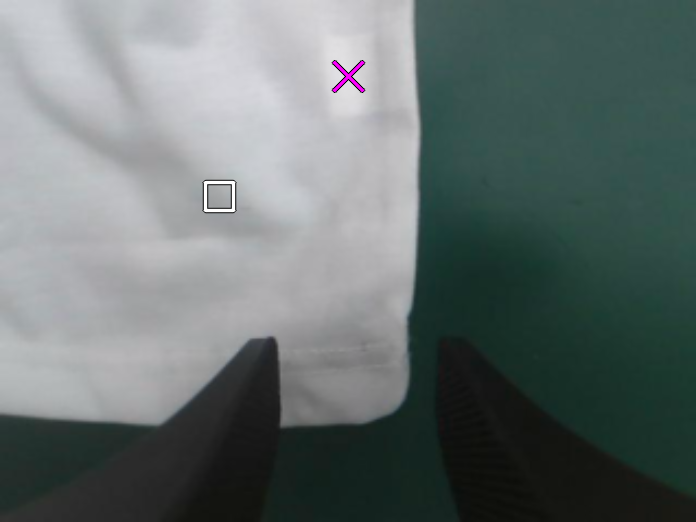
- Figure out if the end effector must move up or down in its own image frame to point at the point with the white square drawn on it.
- For the fingers to point right at the point with the white square drawn on it, the wrist-cam view says move up.
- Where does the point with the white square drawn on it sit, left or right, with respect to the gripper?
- With respect to the fingers, the point with the white square drawn on it is located on the left.
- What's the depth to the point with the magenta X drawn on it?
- The camera's distance to the point with the magenta X drawn on it comes out to 13.9 cm.
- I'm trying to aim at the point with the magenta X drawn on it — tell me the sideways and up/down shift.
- To point right at the point with the magenta X drawn on it, I need to shift 0.1 cm left and 6.3 cm up.
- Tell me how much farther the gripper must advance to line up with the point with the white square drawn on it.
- Looking down the gripper's axis, the fingertips are behind the point with the white square drawn on it by 3.4 cm.
